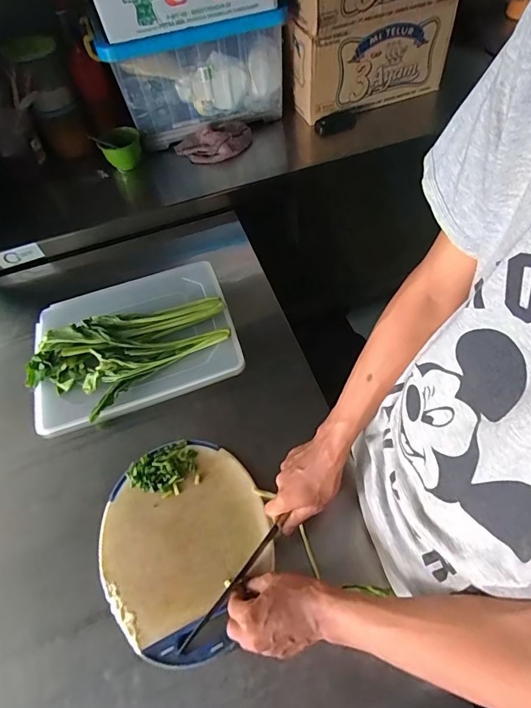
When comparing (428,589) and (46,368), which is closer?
(428,589)

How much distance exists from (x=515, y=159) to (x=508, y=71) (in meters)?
0.054

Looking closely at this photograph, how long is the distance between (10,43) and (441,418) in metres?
1.173

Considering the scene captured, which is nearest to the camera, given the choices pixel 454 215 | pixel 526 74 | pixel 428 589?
pixel 526 74

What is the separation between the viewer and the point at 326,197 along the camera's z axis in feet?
3.614

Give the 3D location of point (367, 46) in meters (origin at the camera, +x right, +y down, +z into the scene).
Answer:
(0.252, -0.760, 0.941)

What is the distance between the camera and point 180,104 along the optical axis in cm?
100.4

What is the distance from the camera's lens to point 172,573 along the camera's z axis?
1.958ft

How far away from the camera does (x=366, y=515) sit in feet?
1.847

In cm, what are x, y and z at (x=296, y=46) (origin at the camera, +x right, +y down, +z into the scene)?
(7.6, -76.5, 95.5)

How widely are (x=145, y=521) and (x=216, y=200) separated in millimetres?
697

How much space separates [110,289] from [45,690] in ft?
2.003

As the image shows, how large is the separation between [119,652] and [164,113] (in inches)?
42.00

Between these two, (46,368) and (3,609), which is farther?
(46,368)

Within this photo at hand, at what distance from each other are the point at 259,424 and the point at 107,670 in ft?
1.205

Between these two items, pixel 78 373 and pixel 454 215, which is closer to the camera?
pixel 454 215

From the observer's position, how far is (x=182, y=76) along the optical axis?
93.6 centimetres

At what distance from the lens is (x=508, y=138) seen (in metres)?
0.248

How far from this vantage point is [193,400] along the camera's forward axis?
2.462 feet

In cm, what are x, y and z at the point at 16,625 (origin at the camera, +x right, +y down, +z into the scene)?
(-31.5, 33.9, 59.2)

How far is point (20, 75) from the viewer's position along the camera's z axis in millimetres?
856

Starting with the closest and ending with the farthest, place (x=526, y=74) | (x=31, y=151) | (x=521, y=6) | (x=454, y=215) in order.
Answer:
(x=526, y=74), (x=454, y=215), (x=31, y=151), (x=521, y=6)

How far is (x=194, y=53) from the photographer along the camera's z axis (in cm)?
89.2
